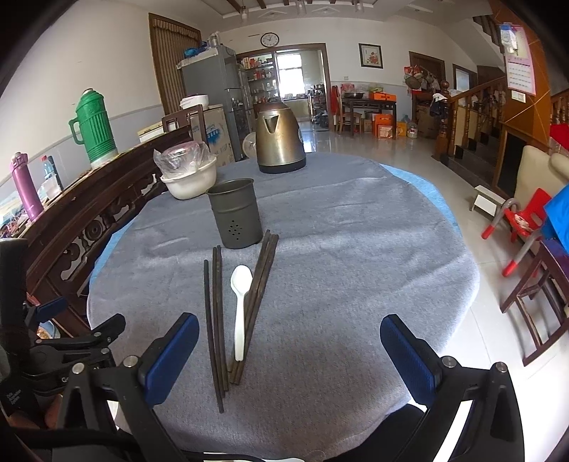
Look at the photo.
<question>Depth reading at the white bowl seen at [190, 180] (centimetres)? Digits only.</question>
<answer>53.8</answer>
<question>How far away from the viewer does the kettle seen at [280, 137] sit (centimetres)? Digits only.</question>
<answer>56.6</answer>
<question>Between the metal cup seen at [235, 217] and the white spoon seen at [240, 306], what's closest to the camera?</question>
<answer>white spoon</answer>
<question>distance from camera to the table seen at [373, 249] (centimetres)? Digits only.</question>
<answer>32.9</answer>
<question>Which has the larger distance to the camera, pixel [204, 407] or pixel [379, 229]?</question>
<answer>pixel [379, 229]</answer>
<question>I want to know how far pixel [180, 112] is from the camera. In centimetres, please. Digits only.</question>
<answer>132.1</answer>
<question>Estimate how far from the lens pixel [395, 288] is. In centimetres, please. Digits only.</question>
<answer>26.6</answer>
